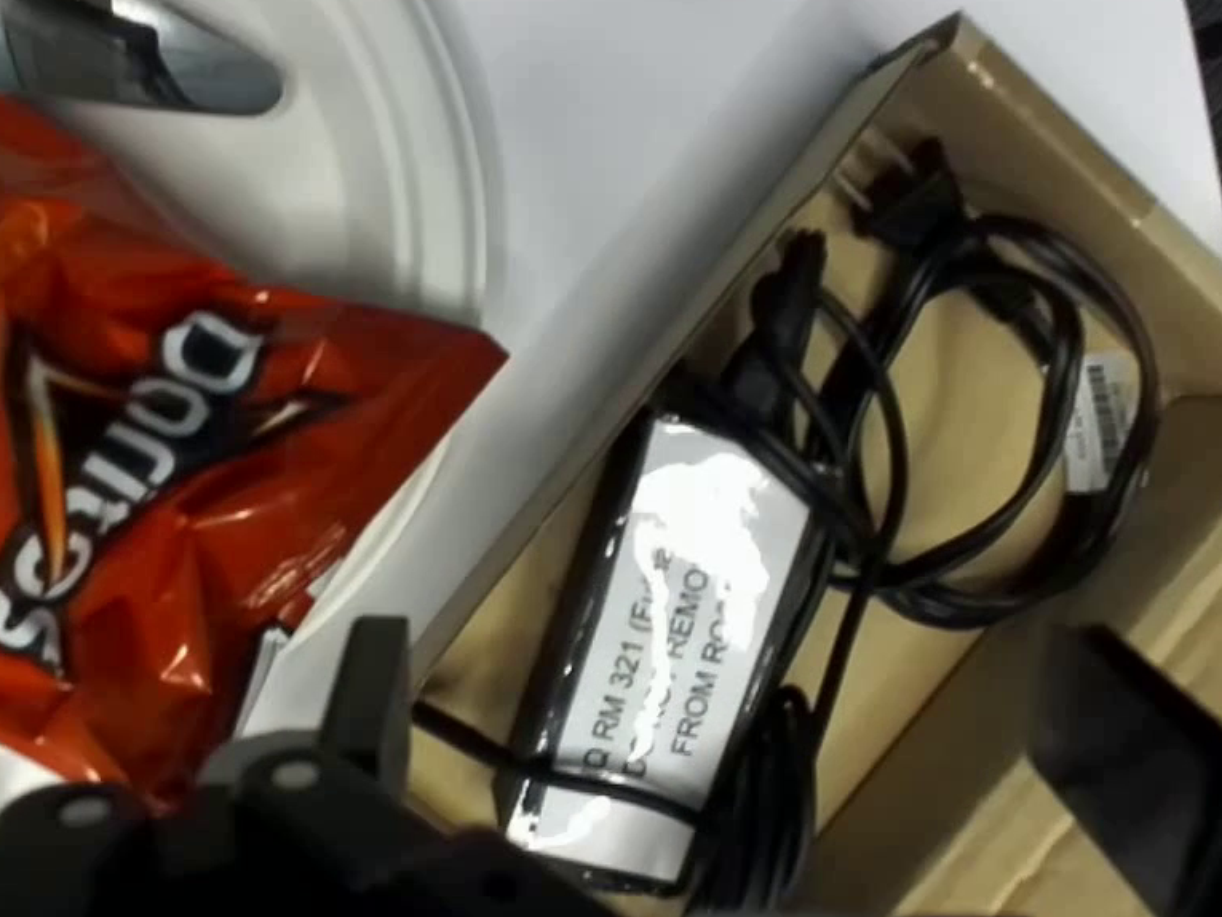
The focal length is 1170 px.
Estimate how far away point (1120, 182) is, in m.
0.254
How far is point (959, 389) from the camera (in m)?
0.306
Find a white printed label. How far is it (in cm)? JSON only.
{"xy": [1104, 400], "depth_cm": 30.3}
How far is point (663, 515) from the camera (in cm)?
25.8
